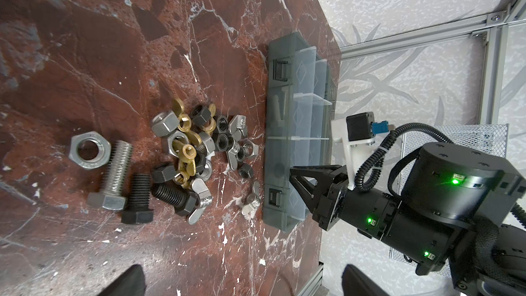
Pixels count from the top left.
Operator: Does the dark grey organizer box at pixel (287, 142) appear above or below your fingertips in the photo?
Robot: above
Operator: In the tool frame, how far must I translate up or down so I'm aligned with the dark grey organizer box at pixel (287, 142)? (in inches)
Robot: 0.9 down
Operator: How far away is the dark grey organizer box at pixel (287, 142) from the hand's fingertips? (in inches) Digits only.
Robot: 9.6
